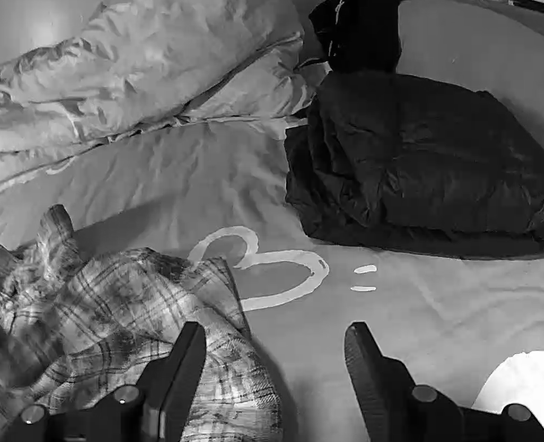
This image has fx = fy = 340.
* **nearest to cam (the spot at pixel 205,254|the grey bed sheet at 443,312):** The grey bed sheet at 443,312
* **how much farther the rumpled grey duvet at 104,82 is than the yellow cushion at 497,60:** 0.158 meters
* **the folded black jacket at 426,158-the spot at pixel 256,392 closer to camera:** The spot at pixel 256,392
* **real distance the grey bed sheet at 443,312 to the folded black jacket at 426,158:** 0.124 meters
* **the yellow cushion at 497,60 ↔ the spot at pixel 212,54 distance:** 0.495 meters
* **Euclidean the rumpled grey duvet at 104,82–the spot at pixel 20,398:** 0.584 meters
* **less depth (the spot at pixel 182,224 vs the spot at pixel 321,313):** The spot at pixel 321,313
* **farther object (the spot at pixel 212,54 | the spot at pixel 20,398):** The spot at pixel 212,54
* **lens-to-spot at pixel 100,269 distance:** 0.280 meters
